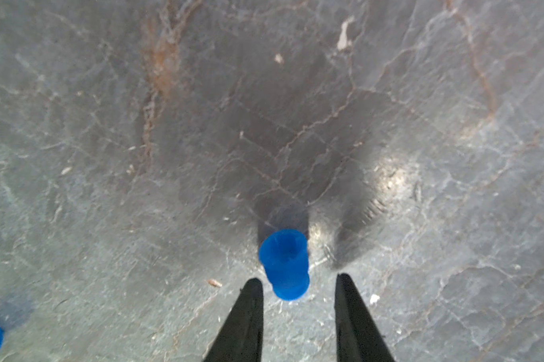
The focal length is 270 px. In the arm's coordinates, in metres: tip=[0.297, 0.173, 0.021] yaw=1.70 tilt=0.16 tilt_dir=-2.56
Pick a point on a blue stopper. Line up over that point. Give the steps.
Blue stopper: at (284, 248)
Where the gripper would land: (298, 293)
Offset right in the image ≈ -0.005 m
Offset up in the image ≈ 0.016 m
Image right, in the arm's axes = (cos(yaw), sin(yaw)) = (cos(1.70), sin(1.70)) = (-0.129, 0.992)
Image up, in the arm's axes = (-sin(yaw), cos(yaw)) = (-0.992, -0.129)
Move = offset right * image right + offset up * image up = -0.005 * (-0.129, 0.992) + 0.016 * (-0.992, -0.129) = (-0.015, -0.007) m
Target = tip + move = (0.297, 0.173) + (-0.015, -0.007) = (0.282, 0.166) m
Distance to move = sqrt((-0.015)^2 + (-0.007)^2) = 0.017 m
Lined up before the move (within 0.02 m)? 0.017 < 0.02, so yes
